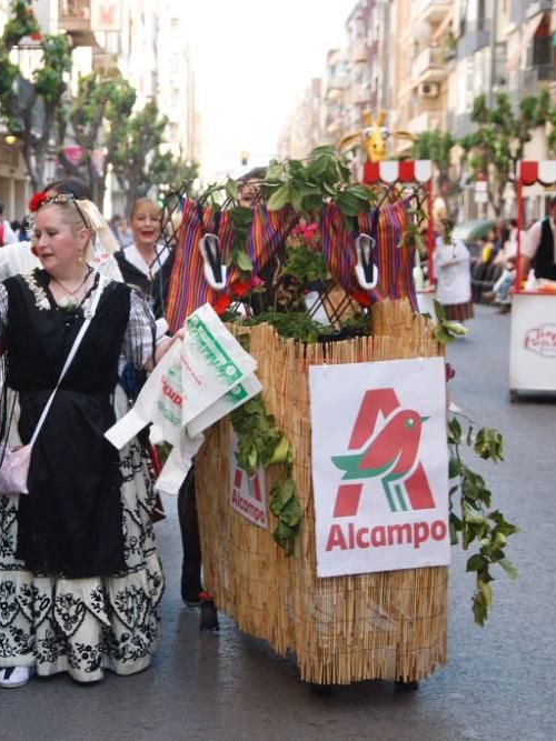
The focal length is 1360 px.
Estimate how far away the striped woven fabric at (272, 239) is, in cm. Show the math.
Endpoints: (294, 212), (251, 273)
Physical span ≈ 29.6 cm
Apparent span = √((294 − 251)² + (273 − 212)²) = 75 px
Distance = focal length × physical span / apparent span = 1360 × 29.6 / 75 = 536.7 cm
